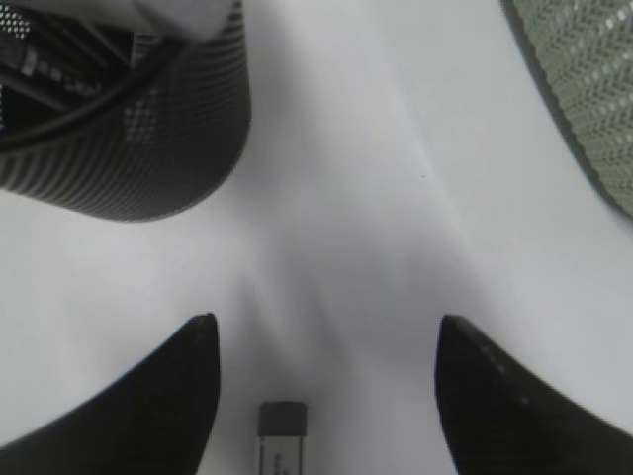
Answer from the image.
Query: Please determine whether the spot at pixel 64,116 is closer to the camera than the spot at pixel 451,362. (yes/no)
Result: yes
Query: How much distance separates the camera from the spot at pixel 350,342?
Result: 16.3 cm, roughly.
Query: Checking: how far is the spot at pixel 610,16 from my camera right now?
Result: I'd estimate 13.5 cm.
